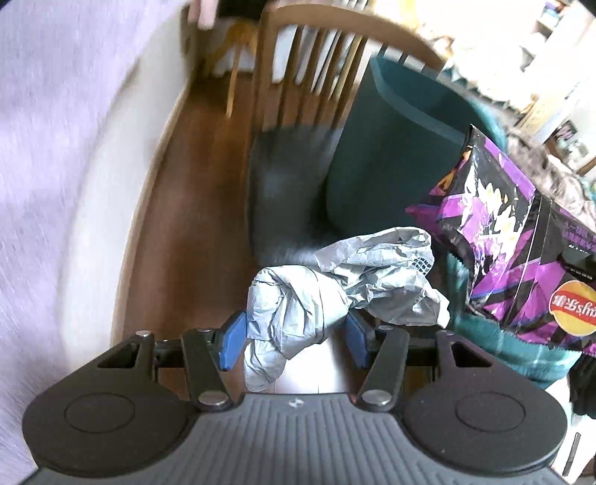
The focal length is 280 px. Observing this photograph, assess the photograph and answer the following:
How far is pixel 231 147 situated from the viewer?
1.124 meters

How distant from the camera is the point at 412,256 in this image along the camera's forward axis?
136 mm

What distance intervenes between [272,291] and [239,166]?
1.048m

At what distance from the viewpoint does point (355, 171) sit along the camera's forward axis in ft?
1.312

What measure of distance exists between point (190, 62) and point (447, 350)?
56.49 inches

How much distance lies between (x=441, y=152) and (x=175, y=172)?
3.246 ft

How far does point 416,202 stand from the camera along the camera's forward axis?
401mm

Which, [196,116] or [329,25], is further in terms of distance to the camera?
[196,116]

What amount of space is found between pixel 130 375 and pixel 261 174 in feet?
1.771

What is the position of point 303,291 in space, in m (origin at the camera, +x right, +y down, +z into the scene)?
(0.003, 0.019, 0.123)

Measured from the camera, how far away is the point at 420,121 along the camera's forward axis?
0.277 metres

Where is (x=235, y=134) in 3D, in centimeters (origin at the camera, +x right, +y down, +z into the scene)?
(-27.0, -51.4, 116.2)

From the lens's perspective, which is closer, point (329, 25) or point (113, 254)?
point (329, 25)

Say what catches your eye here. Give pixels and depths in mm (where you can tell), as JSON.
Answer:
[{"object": "teal trash bin", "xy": [387, 157], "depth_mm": 343}, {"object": "pale wall", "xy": [111, 205], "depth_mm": 637}, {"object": "wooden slat-back chair", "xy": [306, 75]}, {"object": "crumpled grey-white paper wad", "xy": [335, 283]}]

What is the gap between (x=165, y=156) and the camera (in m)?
1.039

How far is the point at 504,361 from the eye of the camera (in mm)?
412

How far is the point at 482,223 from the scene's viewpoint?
17.7 cm
